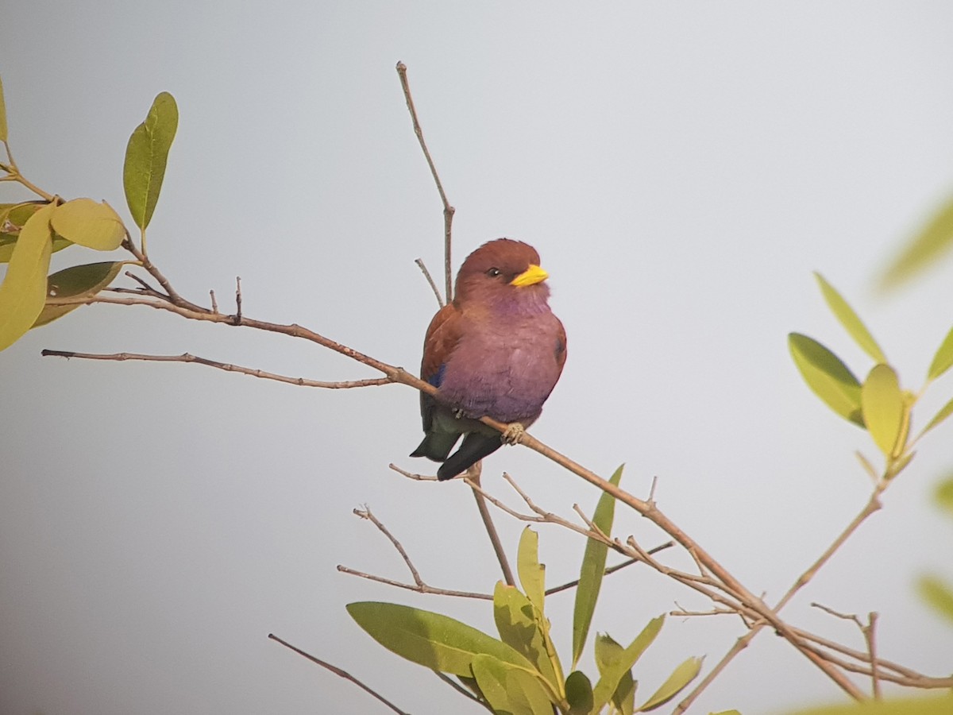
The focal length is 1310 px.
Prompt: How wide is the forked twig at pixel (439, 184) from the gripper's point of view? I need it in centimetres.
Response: It's about 0.7 centimetres across.

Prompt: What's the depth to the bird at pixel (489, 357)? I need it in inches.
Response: Its depth is about 49.4 inches.

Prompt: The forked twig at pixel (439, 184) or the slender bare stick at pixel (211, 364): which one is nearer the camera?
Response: Pretty sure it's the slender bare stick.

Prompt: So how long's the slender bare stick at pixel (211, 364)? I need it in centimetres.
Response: around 26.8 centimetres

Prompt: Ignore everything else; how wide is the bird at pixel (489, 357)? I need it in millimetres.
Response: Maybe 136 millimetres.

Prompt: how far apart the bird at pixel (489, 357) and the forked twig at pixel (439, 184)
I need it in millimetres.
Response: 175 millimetres or so.

